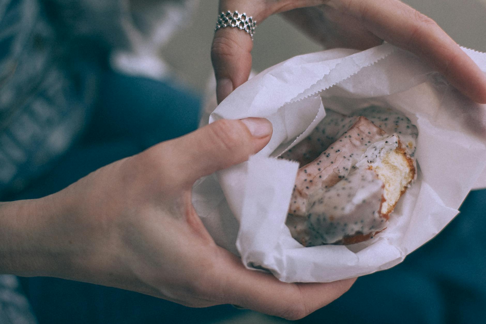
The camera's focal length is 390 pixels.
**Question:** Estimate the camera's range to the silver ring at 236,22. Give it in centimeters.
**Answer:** 22.0

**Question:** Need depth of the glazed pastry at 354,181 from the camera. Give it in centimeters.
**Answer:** 17.1

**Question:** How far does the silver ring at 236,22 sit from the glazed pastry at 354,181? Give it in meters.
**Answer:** 0.112

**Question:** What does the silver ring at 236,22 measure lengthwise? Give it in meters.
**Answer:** 0.022

